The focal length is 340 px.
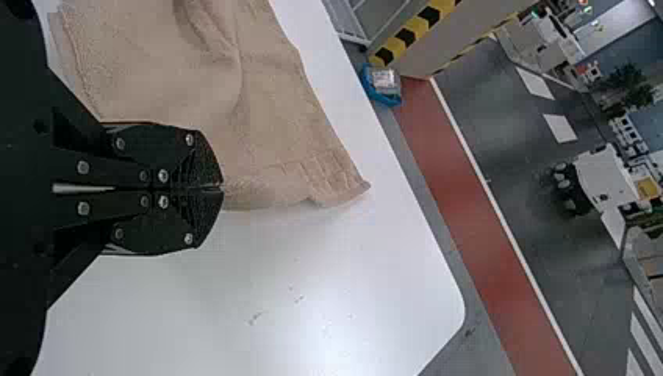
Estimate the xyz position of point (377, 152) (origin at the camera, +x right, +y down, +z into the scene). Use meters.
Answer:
(0.062, -0.051, 0.514)

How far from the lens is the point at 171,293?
25.8 cm

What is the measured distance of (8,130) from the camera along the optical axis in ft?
0.299

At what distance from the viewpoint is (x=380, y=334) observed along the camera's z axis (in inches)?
14.75

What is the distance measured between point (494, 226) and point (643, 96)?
11.254 meters

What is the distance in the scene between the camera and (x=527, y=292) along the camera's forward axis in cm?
253.3

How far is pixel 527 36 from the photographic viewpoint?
5.764 meters

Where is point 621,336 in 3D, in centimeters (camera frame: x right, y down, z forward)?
(296.2, 155.2, 350.2)

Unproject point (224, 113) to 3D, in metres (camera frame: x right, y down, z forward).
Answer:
(-0.115, -0.074, 0.346)

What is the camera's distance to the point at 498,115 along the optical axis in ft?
12.987

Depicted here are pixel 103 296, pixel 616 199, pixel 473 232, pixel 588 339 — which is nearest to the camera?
pixel 103 296

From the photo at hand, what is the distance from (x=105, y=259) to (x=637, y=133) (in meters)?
13.784

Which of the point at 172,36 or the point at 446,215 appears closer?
the point at 172,36

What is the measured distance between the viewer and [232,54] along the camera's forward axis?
1.220 ft

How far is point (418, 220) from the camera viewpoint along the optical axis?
513 millimetres

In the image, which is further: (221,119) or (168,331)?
(221,119)

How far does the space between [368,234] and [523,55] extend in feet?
22.611

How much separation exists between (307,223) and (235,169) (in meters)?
0.095

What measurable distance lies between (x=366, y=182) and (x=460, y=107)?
3.099 m

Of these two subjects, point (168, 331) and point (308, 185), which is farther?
point (308, 185)

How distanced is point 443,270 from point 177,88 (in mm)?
419

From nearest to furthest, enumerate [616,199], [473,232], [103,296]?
[103,296]
[473,232]
[616,199]

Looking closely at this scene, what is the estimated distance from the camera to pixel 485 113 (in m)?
3.658
